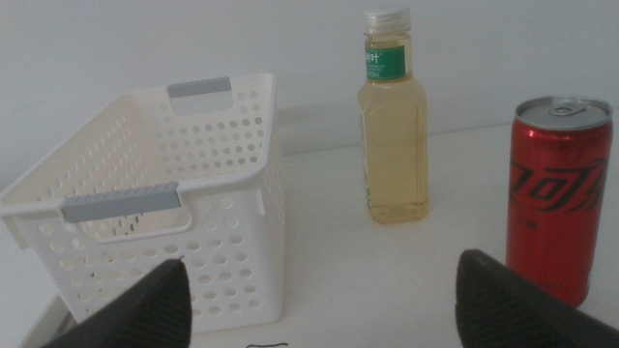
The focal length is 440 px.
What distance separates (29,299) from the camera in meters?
0.406

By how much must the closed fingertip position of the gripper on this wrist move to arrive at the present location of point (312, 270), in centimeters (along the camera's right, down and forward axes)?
(0.0, 5.7, 28.3)

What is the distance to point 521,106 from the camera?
0.285 m

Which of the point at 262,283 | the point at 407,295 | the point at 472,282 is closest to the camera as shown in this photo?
the point at 472,282

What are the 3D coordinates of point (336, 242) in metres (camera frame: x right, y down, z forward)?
(0.027, 0.068, 0.437)

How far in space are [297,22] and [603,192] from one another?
39.5 centimetres

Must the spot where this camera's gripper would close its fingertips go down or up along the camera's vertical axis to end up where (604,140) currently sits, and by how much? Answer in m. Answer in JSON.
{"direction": "up", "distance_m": 0.050}

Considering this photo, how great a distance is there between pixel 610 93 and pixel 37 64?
0.764 meters

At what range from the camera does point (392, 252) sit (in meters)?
0.408

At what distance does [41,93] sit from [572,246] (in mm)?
619

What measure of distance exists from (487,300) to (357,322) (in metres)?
0.253

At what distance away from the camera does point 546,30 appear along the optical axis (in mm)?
565

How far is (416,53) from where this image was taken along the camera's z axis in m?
0.574

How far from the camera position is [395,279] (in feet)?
1.233

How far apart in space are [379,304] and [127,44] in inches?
17.31

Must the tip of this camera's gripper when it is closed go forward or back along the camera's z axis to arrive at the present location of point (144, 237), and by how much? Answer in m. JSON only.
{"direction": "forward", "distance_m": 0.162}

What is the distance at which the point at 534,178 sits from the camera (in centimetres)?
27.1

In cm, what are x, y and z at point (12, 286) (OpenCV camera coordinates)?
(-29.0, 11.0, 42.9)

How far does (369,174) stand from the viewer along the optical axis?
0.420m

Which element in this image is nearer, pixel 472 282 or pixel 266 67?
pixel 472 282

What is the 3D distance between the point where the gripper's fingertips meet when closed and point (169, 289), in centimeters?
4.1

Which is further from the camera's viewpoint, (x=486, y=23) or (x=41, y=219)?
(x=486, y=23)

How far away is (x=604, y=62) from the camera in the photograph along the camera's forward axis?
58.6cm

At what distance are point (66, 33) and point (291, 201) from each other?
1.140 feet

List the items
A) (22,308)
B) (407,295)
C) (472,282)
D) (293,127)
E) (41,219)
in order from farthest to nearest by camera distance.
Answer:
(293,127)
(22,308)
(407,295)
(41,219)
(472,282)

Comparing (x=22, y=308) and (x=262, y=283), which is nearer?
(x=262, y=283)

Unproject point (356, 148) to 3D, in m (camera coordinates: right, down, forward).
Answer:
(0.067, -0.037, 0.622)
